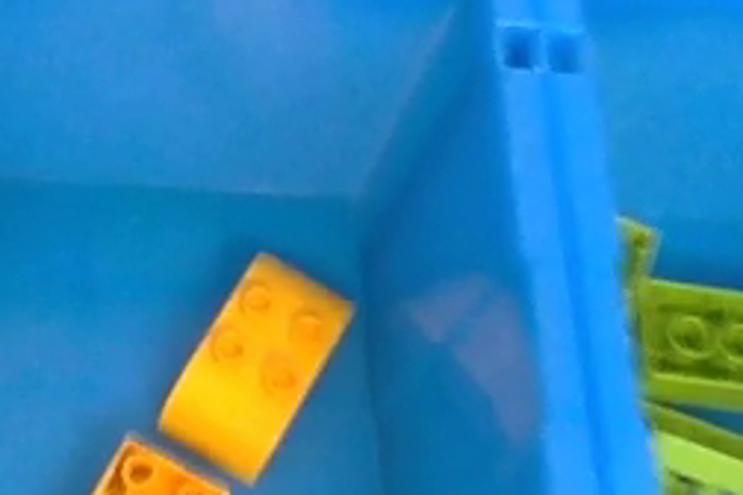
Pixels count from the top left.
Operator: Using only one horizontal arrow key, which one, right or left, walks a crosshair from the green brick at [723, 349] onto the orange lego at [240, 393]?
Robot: left
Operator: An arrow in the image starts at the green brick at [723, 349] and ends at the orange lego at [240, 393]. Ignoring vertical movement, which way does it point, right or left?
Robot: left
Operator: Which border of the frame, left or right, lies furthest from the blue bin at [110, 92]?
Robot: right
